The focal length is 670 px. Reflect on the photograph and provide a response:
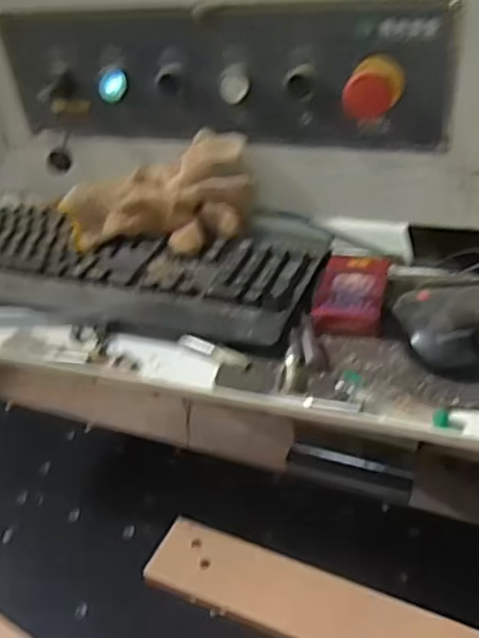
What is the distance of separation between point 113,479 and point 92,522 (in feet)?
0.19

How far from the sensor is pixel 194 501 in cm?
72.2

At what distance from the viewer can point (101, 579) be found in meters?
0.66

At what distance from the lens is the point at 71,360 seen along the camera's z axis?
584 mm

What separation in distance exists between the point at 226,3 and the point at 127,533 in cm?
52.0

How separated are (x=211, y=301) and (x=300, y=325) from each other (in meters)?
0.08

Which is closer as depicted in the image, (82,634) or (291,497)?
(82,634)

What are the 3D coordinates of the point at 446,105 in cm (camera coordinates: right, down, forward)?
(17.6, -18.0, 59.5)

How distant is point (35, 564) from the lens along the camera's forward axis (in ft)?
2.22

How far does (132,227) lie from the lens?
2.220 feet

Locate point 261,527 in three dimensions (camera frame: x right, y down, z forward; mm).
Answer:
(24, 221, 692)

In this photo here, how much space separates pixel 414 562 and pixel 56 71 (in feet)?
1.97

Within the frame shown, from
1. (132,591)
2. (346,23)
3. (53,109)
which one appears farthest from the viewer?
(53,109)

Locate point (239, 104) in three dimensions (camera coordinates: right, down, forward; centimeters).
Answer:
(0.0, -19.7, 64.7)

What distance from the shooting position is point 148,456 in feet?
2.53

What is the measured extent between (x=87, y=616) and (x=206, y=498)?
0.573ft

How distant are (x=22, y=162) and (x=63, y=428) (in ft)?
1.03

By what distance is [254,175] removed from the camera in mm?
673

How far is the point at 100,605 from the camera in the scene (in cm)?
63.4

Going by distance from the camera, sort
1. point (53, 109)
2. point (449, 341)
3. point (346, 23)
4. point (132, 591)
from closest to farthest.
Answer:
point (449, 341) < point (346, 23) < point (132, 591) < point (53, 109)

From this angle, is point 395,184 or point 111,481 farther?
point 111,481

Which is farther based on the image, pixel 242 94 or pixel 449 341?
pixel 242 94

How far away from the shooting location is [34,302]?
2.153ft
